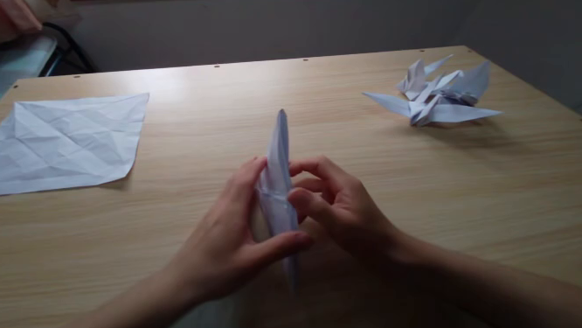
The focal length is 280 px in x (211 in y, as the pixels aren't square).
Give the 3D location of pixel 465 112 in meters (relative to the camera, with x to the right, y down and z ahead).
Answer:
(0.241, -0.097, 0.406)

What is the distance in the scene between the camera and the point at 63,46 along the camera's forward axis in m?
0.72

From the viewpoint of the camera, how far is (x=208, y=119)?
0.41 m

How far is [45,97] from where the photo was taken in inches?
15.64

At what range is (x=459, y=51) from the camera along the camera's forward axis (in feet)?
1.86

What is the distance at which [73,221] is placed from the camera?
29.7cm

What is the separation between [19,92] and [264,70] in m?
0.42

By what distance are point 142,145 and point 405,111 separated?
14.98 inches

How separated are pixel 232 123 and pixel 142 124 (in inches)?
5.28

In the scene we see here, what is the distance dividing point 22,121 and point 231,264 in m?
0.41

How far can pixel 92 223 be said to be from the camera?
29.8 cm

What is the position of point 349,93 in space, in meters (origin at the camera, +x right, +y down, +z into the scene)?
(0.101, -0.160, 0.471)

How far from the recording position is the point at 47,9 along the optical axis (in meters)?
0.63

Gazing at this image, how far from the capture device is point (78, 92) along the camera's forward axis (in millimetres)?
413

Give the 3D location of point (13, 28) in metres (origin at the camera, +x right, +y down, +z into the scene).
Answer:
(-0.723, -0.455, 0.567)

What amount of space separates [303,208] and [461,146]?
29.1cm

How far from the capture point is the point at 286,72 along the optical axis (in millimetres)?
492
